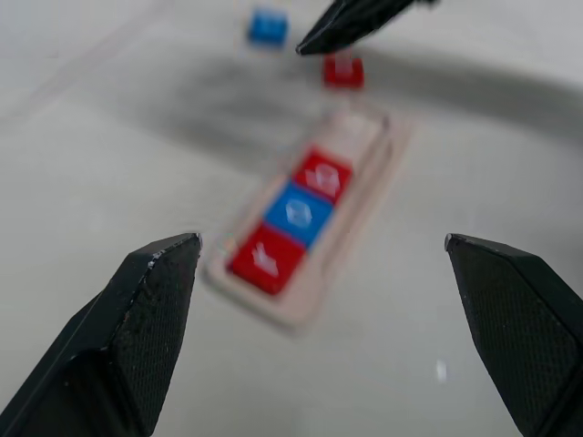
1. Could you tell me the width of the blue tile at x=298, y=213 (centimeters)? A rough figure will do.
roughly 3 centimeters
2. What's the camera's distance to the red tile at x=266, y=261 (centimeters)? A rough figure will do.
roughly 19 centimeters
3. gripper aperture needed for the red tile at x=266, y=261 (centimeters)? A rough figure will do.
roughly 3 centimeters
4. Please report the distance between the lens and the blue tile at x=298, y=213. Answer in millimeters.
roughly 203 millimeters
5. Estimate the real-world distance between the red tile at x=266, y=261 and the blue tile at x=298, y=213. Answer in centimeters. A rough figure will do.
roughly 3 centimeters
